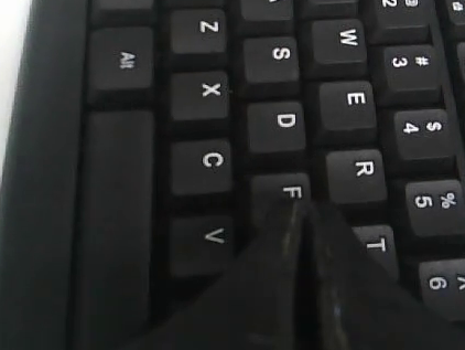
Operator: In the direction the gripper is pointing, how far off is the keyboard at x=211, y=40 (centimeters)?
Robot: Only counting the approach direction, the keyboard at x=211, y=40 is forward of the fingertip plane by 4.4 centimeters.
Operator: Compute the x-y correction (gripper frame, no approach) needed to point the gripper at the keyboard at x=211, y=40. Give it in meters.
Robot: The in-plane displacement from the gripper axis to the keyboard at x=211, y=40 amounts to 0.024 meters left and 0.042 meters up.
